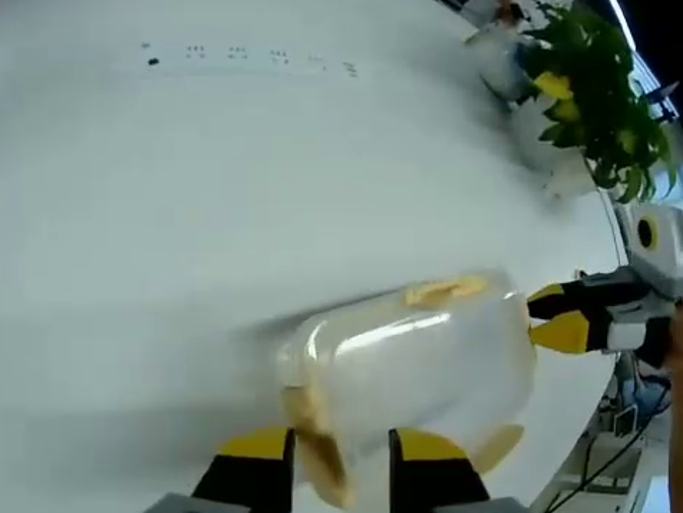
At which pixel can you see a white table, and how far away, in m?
(104, 220), 0.151 m

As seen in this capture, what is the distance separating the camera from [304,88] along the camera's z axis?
262 millimetres

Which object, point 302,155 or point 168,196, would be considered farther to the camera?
point 302,155

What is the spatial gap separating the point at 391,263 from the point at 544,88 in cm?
34.6

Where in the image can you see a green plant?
(593, 91)

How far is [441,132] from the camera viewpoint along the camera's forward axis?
34.5 cm

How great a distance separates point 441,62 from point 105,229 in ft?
1.793

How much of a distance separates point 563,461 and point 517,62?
73.2 cm

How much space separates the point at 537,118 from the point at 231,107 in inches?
19.23

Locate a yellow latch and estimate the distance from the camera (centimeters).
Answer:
[319, 459], 9.9 centimeters

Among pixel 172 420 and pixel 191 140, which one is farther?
pixel 191 140

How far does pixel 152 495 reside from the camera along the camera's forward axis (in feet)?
0.367

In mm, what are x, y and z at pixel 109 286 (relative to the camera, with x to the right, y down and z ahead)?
(-140, 14, 143)

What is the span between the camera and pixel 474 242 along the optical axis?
30.7cm

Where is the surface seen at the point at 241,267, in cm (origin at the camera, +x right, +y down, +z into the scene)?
(-6.4, 0.7, 18.7)

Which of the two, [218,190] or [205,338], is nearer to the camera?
[205,338]

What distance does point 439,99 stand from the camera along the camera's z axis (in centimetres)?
37.8

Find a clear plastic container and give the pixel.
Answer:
(403, 362)

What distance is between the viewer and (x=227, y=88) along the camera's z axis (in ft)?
0.731

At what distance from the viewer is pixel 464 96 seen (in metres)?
0.426

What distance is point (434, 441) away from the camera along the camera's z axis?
0.285ft
